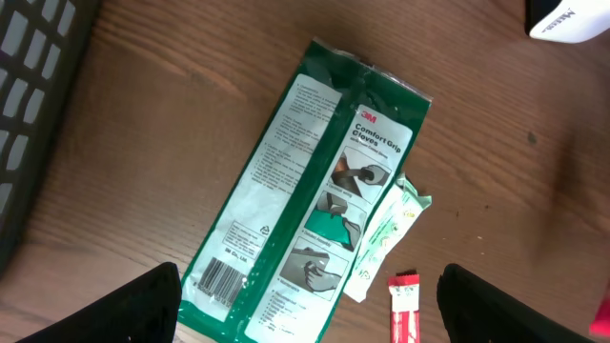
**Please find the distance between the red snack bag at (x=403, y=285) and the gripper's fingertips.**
10 inches

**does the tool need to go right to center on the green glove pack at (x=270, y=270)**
No

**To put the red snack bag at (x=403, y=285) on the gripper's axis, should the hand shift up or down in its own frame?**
Down

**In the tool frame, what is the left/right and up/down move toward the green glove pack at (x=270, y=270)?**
1 inch left; 5 inches down

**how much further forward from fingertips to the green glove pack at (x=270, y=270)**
5 inches

